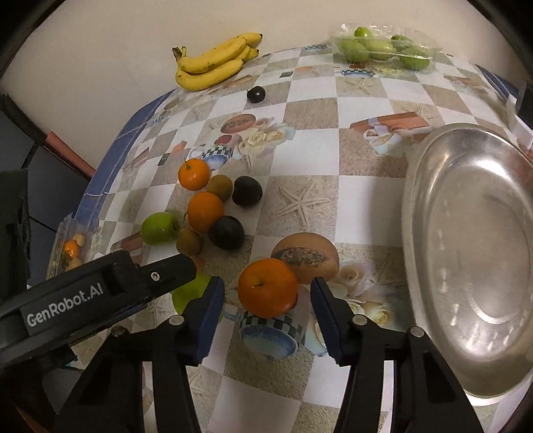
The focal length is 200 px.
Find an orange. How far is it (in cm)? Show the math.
Position in the image: (267, 287)
Edge pixels: (239, 299), (296, 277)
Span in the image = sqrt((296 - 239)^2 + (299 - 277)^2) = 61 px
True span ≈ 3.8 cm
Depth = focal length * true span / span in the image = 200 * 3.8 / 61 = 12.5 cm
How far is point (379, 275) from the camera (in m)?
0.12
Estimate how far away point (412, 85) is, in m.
0.17
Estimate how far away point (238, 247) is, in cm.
16.8
